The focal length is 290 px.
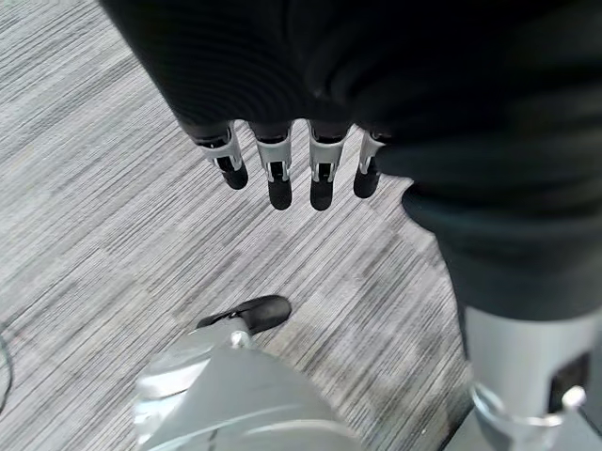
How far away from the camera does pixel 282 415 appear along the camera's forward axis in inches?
6.72

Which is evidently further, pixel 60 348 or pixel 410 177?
pixel 60 348

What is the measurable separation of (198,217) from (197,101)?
0.533 metres

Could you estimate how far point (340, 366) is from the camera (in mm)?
550

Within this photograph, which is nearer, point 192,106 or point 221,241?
point 192,106

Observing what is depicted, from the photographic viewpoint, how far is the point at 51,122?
584 millimetres

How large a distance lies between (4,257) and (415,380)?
2.600ft

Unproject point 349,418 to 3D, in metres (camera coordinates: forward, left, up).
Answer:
(0.536, -0.076, -0.320)

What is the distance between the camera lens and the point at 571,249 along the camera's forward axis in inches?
2.11

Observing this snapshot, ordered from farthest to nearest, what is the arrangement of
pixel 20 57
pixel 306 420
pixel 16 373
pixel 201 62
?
pixel 20 57
pixel 16 373
pixel 306 420
pixel 201 62

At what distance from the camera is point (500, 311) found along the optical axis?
2.68 inches

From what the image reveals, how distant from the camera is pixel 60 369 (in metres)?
0.500

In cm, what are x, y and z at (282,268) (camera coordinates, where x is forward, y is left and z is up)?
(56.9, 4.8, -5.0)

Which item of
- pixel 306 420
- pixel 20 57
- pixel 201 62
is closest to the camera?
pixel 201 62

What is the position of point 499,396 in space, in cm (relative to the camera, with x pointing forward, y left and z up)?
(8.9, -5.8, -4.7)

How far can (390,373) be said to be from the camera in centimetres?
56.0

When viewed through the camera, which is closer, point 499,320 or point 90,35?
point 499,320

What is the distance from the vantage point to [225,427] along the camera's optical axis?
0.531ft

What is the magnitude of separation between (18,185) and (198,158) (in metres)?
0.338

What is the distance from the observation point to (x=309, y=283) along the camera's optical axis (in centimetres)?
57.0

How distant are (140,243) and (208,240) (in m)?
0.124

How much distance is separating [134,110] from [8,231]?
32.5 centimetres

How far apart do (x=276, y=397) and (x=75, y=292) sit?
520 millimetres
